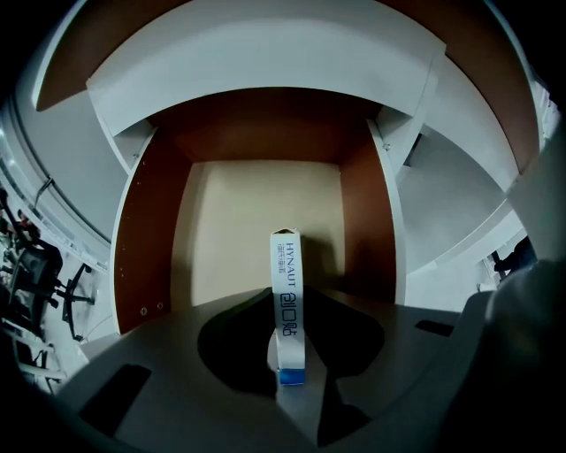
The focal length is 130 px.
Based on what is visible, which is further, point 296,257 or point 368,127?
point 368,127

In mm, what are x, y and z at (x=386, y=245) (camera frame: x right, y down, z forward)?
(95, 19, 104)

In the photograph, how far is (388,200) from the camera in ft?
0.34

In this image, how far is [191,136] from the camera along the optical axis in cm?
16.7

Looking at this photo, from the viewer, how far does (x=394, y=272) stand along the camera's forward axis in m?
0.09

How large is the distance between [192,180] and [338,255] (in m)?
0.29

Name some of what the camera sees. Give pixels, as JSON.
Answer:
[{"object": "open brown-walled wooden drawer", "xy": [149, 230]}]

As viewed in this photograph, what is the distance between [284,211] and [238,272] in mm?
118

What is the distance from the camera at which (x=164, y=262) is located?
17.3 cm

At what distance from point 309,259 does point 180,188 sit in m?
0.26

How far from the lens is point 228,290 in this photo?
0.18 meters

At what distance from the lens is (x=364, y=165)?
13.9 cm

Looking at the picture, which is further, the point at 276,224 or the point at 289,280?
the point at 276,224

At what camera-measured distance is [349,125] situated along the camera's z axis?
5.78 inches

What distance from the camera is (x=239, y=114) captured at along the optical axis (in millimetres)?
142

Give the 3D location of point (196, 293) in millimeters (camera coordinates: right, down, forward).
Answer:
(-143, 113, 182)

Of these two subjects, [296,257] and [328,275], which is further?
[328,275]

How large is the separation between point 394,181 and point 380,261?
79 mm
